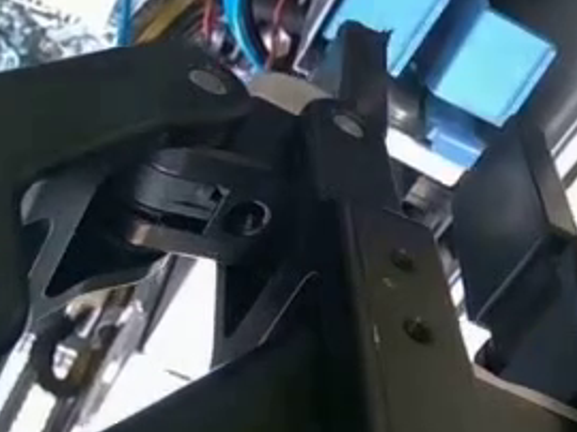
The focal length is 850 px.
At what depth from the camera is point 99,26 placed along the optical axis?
35.9 centimetres

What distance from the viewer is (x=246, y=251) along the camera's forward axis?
4.38 inches

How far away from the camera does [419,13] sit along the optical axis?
19.8cm

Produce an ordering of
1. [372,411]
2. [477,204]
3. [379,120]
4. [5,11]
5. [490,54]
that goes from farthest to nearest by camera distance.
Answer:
[5,11] > [490,54] > [477,204] > [379,120] > [372,411]

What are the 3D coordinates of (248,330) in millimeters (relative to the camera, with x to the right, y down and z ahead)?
(-5, 14, 107)

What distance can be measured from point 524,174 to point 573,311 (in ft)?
0.117

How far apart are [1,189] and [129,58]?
3.1cm

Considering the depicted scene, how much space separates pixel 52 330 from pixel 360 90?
336 mm

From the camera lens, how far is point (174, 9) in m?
0.290

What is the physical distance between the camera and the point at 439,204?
0.247 m

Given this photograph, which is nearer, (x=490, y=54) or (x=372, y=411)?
(x=372, y=411)

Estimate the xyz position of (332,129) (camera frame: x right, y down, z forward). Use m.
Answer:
(0.006, -0.012, 0.116)

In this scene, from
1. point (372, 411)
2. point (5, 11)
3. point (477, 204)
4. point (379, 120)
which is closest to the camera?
point (372, 411)

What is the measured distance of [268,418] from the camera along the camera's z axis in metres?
0.078

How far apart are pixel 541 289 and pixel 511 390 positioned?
0.104ft

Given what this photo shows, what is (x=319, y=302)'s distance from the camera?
0.091m

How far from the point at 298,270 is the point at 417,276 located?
1.7 centimetres

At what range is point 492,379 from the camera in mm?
94

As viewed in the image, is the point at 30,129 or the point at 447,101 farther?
the point at 447,101

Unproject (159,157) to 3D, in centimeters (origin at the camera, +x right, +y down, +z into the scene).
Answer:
(-1.5, -0.7, 10.2)

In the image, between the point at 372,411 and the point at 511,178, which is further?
the point at 511,178

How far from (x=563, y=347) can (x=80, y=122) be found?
6.5 cm

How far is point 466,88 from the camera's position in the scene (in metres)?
0.210
